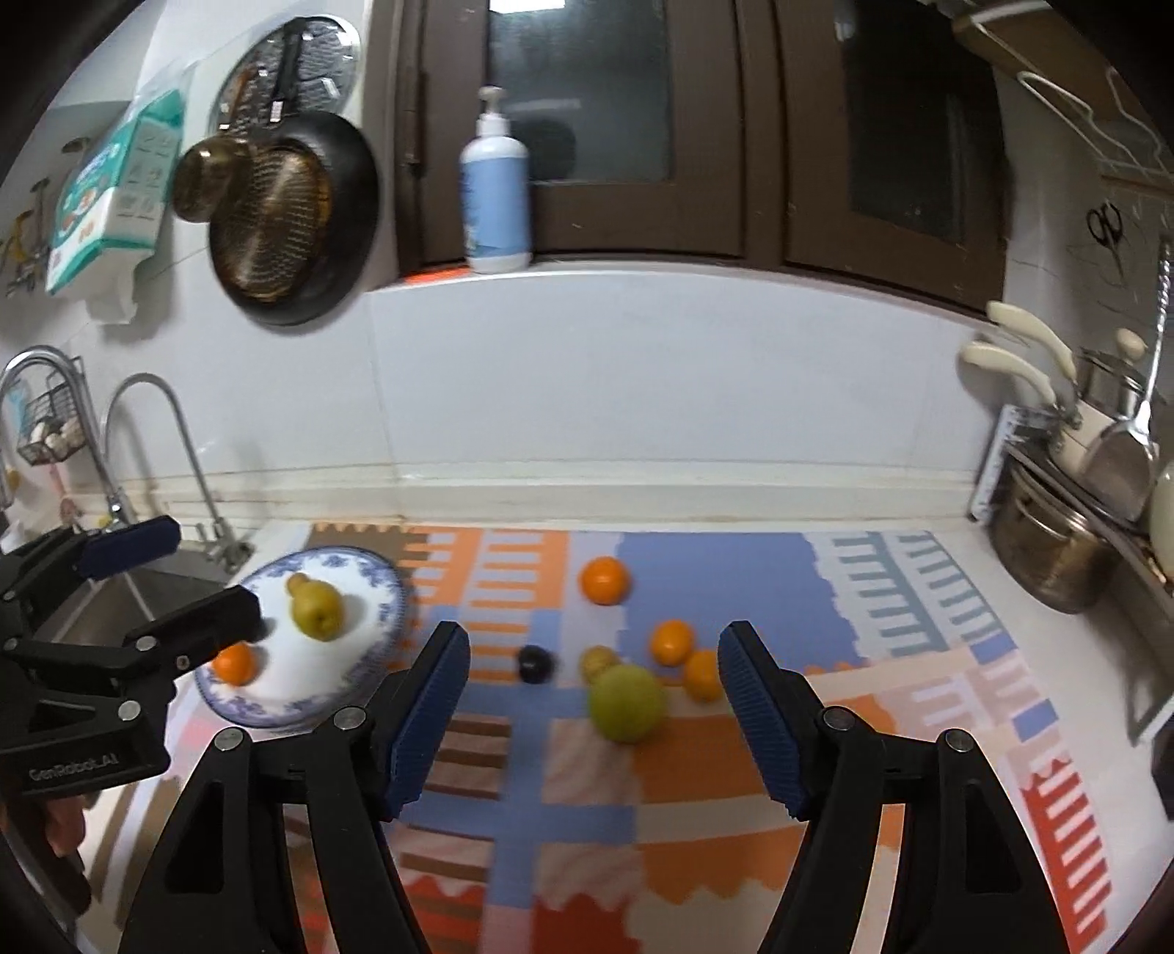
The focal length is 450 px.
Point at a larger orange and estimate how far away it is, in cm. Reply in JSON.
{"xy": [604, 580], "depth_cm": 34.9}
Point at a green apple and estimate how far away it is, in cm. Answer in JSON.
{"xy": [626, 701], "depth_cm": 24.1}
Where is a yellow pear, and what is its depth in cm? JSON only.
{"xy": [316, 606], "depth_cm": 29.8}
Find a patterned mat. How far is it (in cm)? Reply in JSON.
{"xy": [696, 764], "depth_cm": 23.8}
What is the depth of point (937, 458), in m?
0.43
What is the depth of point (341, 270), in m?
0.32
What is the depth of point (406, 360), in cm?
39.6
